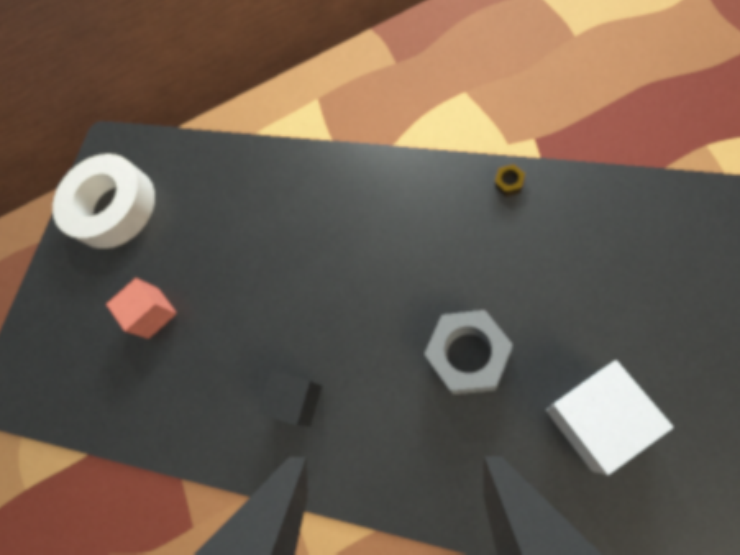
[request] the nut at [512, 173] relative to the jaws, all three axes please
A: 0.071 meters right, 0.087 meters down, 0.172 meters forward B: 0.071 meters right, 0.087 meters up, 0.172 meters forward C: 0.071 meters left, 0.087 meters up, 0.172 meters forward D: 0.071 meters left, 0.087 meters down, 0.172 meters forward
[reply] B: 0.071 meters right, 0.087 meters up, 0.172 meters forward
[request] the nut at [466, 327] relative to the jaws, all three axes please
A: 0.038 meters right, 0.008 meters up, 0.117 meters forward B: 0.038 meters left, 0.008 meters up, 0.117 meters forward
[reply] A: 0.038 meters right, 0.008 meters up, 0.117 meters forward
[request] the cube at [141, 309] relative to the jaws, all three axes please
A: 0.147 meters left, 0.009 meters up, 0.146 meters forward B: 0.147 meters right, 0.009 meters up, 0.146 meters forward
[reply] A: 0.147 meters left, 0.009 meters up, 0.146 meters forward
